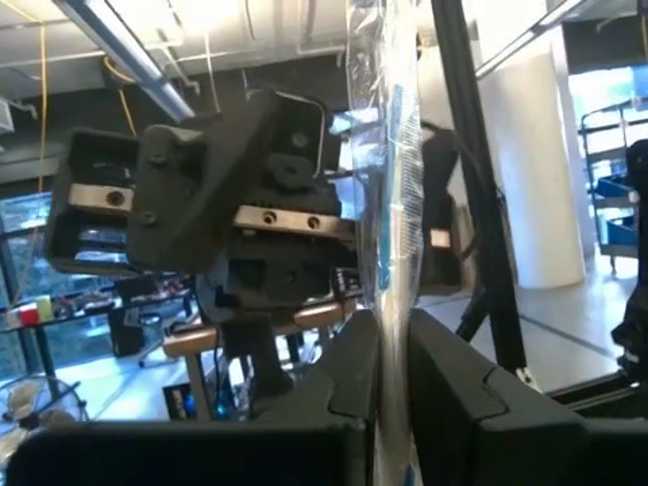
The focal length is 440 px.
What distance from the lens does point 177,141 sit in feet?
0.567

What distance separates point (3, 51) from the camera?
3.923m

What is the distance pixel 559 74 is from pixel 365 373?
17.559 ft

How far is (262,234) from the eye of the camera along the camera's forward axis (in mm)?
200

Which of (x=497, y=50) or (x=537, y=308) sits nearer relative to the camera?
(x=537, y=308)

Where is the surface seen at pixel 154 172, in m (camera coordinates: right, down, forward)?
(-0.064, -0.027, 0.170)

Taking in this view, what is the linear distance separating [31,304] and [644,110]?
6563 millimetres

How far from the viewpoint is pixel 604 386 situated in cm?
69.2

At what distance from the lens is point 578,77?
4726mm

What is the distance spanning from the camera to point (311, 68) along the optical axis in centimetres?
480.2

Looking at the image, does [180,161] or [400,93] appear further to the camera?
[180,161]

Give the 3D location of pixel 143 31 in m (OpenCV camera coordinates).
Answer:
(-1.492, -1.757, 3.743)

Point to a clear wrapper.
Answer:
[386,257]

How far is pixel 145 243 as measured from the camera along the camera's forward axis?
0.531 feet

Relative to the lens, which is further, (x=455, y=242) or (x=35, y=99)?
(x=35, y=99)

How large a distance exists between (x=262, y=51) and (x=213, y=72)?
0.581m

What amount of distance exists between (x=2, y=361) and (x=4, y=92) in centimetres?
256.4

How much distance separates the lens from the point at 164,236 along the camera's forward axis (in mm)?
163
